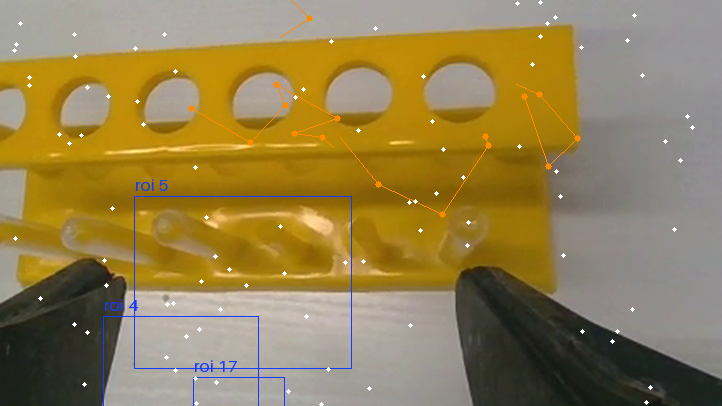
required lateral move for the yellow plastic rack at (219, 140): left
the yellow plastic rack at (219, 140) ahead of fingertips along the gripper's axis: 7.9 cm
